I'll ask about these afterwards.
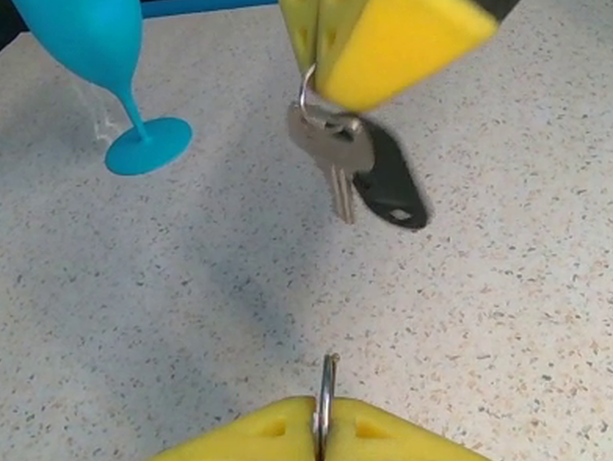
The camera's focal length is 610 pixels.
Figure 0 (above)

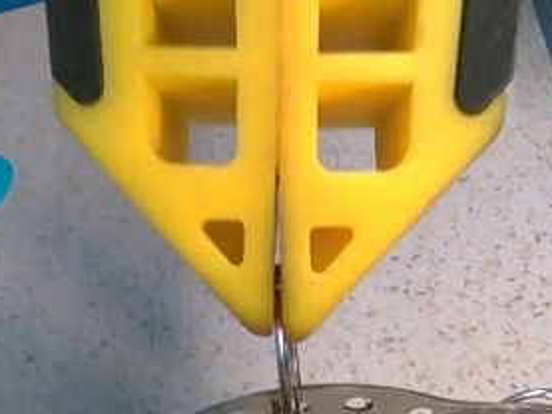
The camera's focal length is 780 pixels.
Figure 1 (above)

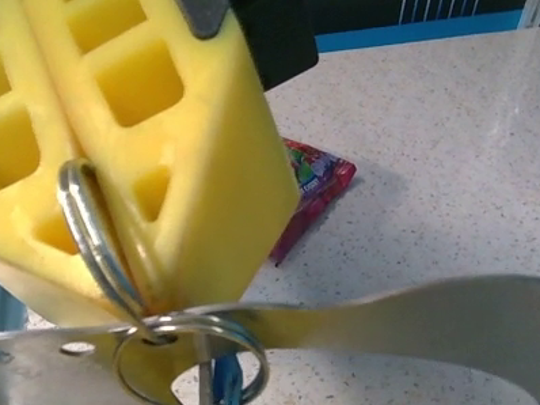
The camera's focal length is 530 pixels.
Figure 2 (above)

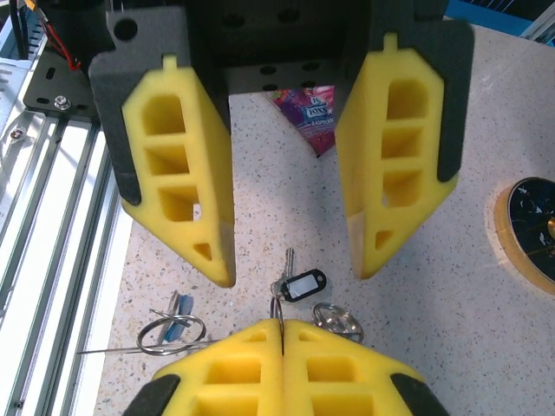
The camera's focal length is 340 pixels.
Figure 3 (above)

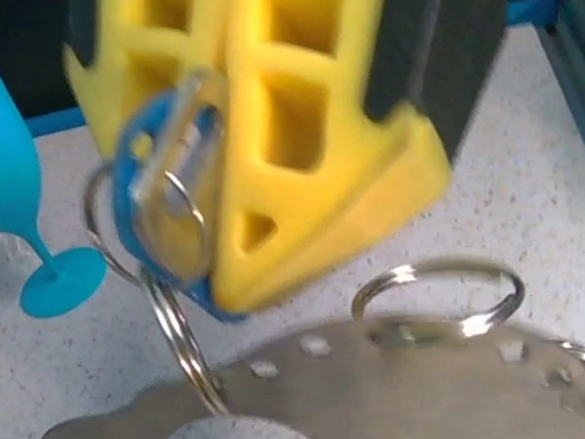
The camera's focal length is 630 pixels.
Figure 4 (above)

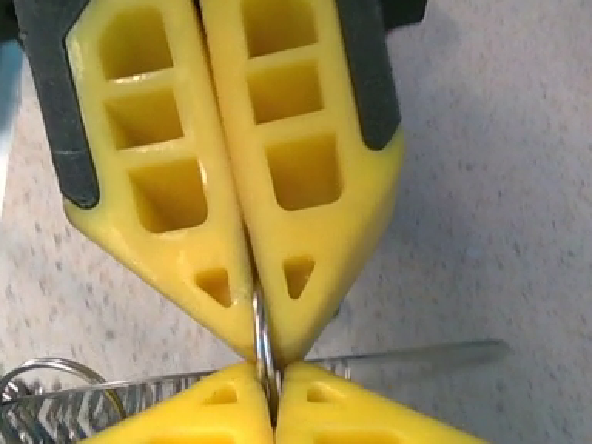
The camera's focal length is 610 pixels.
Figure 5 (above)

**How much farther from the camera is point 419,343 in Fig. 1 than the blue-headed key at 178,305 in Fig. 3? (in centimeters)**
5.4

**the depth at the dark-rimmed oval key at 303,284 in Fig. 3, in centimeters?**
32.6

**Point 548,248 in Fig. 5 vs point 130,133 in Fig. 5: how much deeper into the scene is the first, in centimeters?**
30.8

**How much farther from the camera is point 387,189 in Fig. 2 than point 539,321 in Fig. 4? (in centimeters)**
13.7

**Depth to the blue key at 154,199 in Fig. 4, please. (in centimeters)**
8.4

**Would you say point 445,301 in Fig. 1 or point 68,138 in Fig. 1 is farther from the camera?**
point 68,138 in Fig. 1

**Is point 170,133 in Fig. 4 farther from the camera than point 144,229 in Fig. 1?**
no

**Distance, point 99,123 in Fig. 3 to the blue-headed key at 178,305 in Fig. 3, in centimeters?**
20.2

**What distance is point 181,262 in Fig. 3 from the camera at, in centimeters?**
30.7

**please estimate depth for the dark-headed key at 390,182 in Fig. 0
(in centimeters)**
15.6

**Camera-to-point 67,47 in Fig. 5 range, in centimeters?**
8.7

